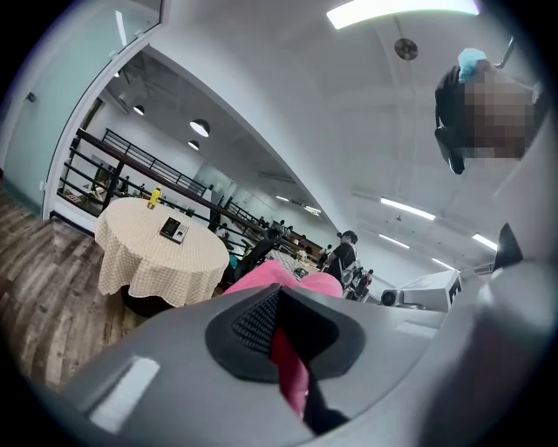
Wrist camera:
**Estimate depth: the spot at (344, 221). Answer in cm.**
about 528.3 cm

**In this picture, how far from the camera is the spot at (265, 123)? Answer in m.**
about 1.859 m

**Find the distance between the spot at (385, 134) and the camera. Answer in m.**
about 2.125 m

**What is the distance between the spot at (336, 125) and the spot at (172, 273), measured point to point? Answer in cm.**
about 400.7 cm

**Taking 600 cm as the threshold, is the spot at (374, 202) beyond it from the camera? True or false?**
false

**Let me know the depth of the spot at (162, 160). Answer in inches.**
about 201.0 in

